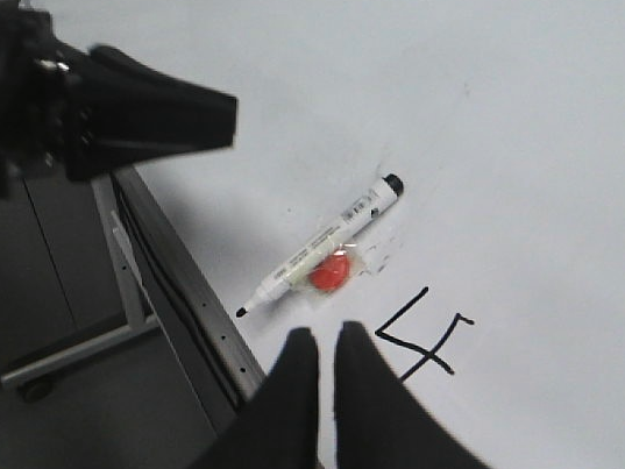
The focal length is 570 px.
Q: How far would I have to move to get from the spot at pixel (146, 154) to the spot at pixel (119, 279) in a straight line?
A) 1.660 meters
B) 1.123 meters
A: B)
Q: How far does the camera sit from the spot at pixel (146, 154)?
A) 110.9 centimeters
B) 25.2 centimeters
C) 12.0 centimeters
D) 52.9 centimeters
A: B)
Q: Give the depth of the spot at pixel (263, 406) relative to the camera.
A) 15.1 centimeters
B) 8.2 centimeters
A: B)
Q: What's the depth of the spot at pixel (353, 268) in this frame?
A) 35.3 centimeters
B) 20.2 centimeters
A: A)
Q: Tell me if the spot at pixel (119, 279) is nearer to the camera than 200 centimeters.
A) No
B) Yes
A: B)
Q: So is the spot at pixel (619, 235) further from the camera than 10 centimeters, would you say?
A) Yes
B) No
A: A)
